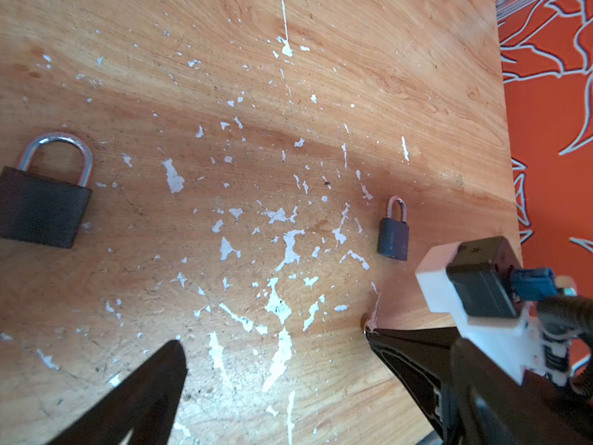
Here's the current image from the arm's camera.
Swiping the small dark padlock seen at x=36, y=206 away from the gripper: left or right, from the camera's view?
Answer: left
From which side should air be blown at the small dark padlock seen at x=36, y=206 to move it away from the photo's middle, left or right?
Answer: right
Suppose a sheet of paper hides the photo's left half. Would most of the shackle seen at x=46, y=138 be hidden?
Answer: yes
